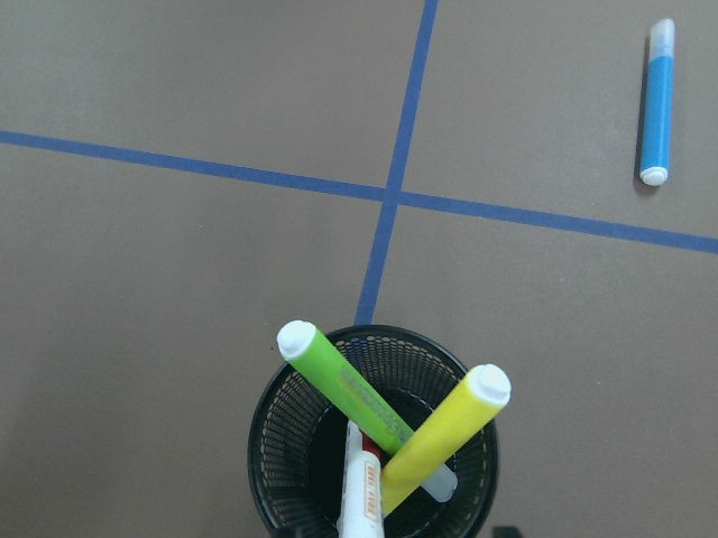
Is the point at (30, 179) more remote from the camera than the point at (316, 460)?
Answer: Yes
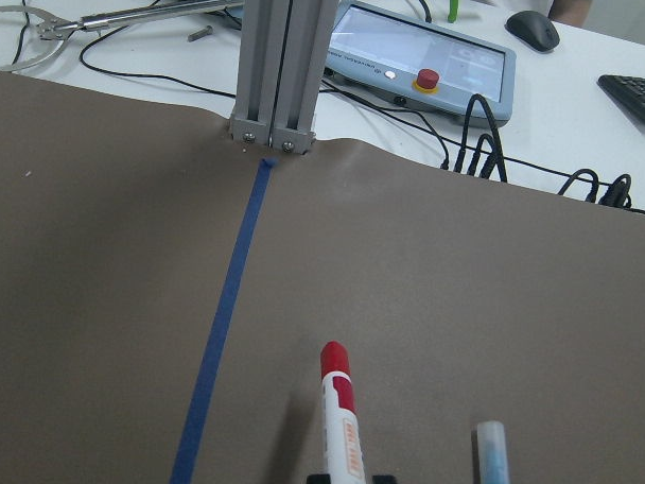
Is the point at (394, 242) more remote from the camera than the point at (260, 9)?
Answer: Yes
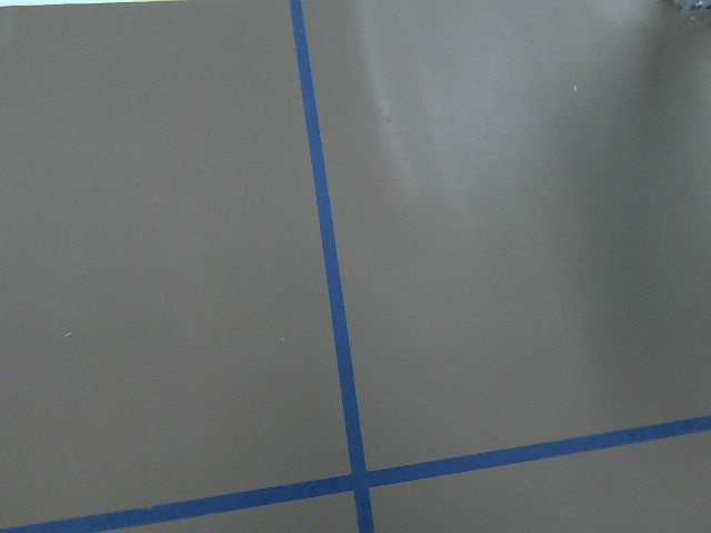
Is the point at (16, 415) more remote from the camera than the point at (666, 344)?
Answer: No
